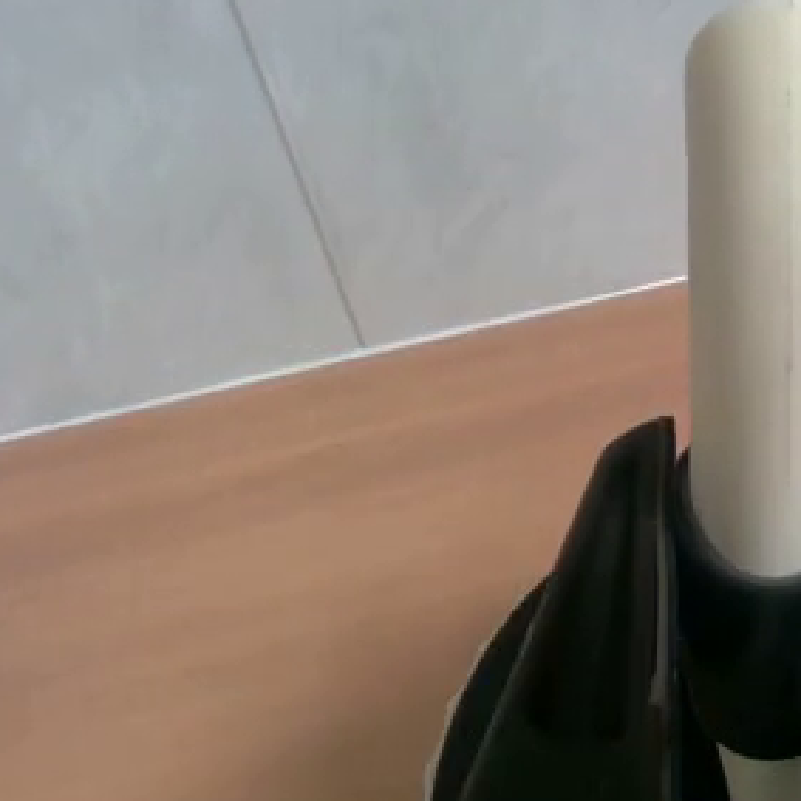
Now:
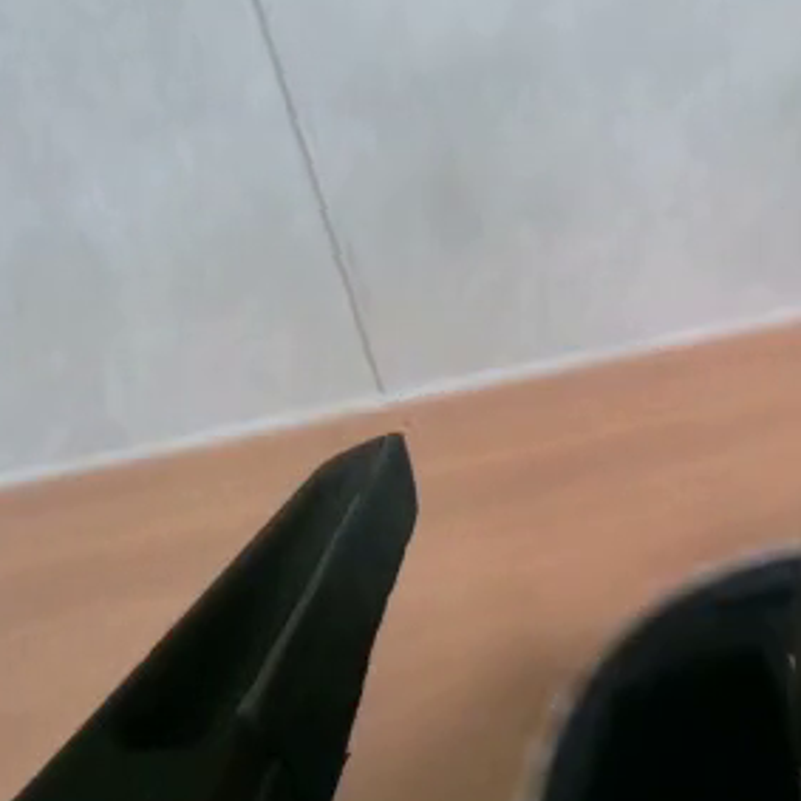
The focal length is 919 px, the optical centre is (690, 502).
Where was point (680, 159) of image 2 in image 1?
[666, 87]
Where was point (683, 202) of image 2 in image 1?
[671, 134]
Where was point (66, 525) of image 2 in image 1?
[37, 488]
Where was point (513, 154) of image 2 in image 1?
[487, 85]
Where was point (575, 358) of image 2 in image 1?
[565, 304]
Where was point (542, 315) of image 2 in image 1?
[527, 260]
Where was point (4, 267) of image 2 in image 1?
out of view
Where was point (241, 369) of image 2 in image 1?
[216, 324]
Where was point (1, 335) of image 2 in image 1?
out of view
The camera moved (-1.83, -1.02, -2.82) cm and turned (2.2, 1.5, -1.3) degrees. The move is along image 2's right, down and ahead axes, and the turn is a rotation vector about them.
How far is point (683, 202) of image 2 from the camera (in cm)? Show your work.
Same point in image 1: (671, 134)
Lens distortion: small
With the camera's turn undone = (671, 134) rotated by (-2.2, -1.5, 1.3) degrees = (655, 173)
Shift in y = 173 − 202 = -29 px
Pixels from centre = 173 − 502 = -329 px
Depth = (focal length × move down − pixels from centre × move ahead) / shift = (919 × (-1.02) − (-329) × (-2.82)) / (-29) = (-937.38 − 927.78) / (-29) = -1865.16 / (-29) = 64.3 cm
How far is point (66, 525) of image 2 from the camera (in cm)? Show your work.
Same point in image 1: (37, 488)
Lens distortion: too large to triangulate
Depth ≈ 54.7 cm
